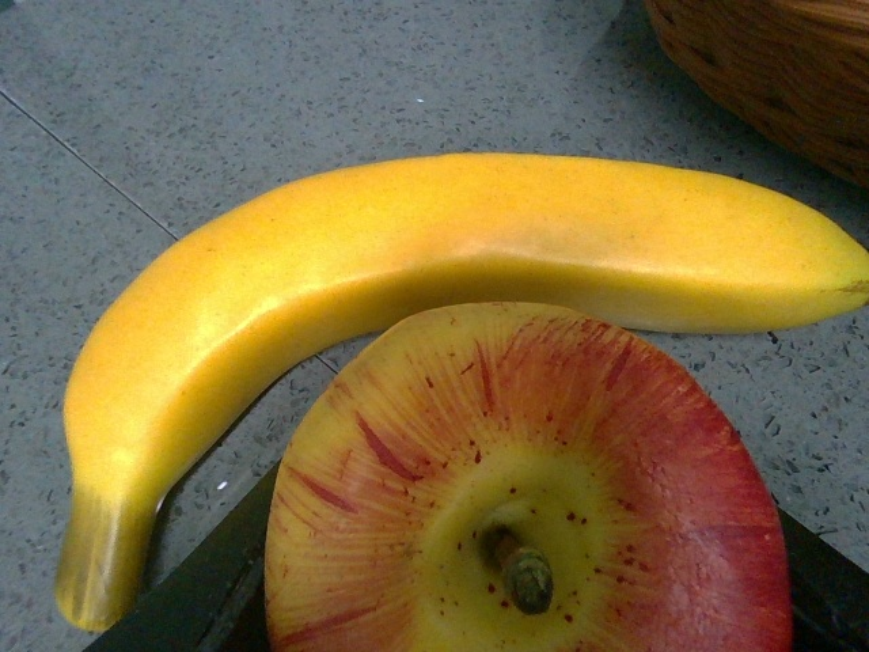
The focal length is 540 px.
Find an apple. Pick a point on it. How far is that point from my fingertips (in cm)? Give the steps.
Where the fingertips would meet: pixel (481, 449), depth ≈ 10.2 cm
Apple: pixel (530, 474), depth ≈ 6.4 cm
Ahead = object depth - fingertip depth = 6.4 - 10.2 = -3.8 cm
Right of the fingertips ≈ 0.2 cm
Down from the fingertips ≈ -0.5 cm
Total distance = √(ahead² + right² + down²) = √((-3.8)² + 0.2² + (-0.5)²) = 3.8 cm
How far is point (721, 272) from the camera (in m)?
0.112
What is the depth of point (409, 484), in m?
0.062
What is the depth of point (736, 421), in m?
0.129
